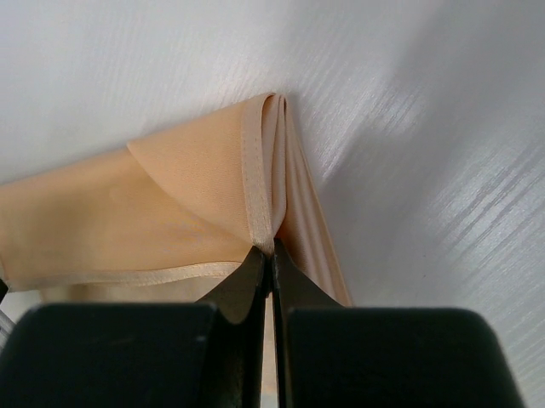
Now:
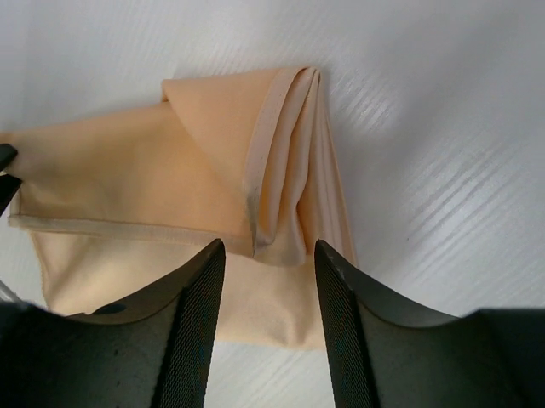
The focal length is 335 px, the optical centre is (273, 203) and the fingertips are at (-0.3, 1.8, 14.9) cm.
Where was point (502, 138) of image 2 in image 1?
[529, 153]
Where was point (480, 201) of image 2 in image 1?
[509, 230]
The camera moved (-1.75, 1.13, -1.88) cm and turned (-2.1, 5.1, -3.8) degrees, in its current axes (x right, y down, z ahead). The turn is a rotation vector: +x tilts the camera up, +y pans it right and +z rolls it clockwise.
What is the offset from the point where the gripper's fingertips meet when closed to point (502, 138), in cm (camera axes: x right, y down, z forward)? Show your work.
Match in image 1: (529, 153)
Lens distortion: small
Corrected for the turn = (529, 153) rotated by (2.1, -5.1, 3.8) degrees = (489, 159)
Disparity in y = 159 - 138 = 21 px
Pixels from centre = 159 - 203 = -44 px
Depth = (focal length × move down - pixels from centre × move ahead) / disparity = (335 × 1.13 - (-44) × (-1.88)) / 21 = (378.55 - 82.72) / 21 = 295.83 / 21 = 14.1 cm
Right of the camera ≈ 9.8 cm
Down from the camera ≈ -2.8 cm
From the fingertips = (right, down, depth) - fingertips = (9.8, -2.8, 14.1) - (-0.3, 1.8, 14.9) = (10.1, -4.6, -0.8) cm
Would the fingertips close on that exact spot? no
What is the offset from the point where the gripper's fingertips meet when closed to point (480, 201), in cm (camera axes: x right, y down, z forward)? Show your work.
Match in image 1: (509, 230)
Lens distortion: small
Corrected for the turn = (509, 230) rotated by (2.1, -5.1, 3.8) degrees = (465, 230)
Disparity in y = 230 - 201 = 29 px
Pixels from centre = 230 - 203 = 27 px
Depth = (focal length × move down - pixels from centre × move ahead) / disparity = (335 × 1.13 - 27 × (-1.88)) / 29 = (378.55 - (-50.76)) / 29 = 429.31 / 29 = 14.8 cm
Right of the camera ≈ 9.3 cm
Down from the camera ≈ -0.1 cm
From the fingertips = (right, down, depth) - fingertips = (9.3, -0.1, 14.8) - (-0.3, 1.8, 14.9) = (9.6, -1.9, -0.1) cm
Would the fingertips close on that exact spot? no
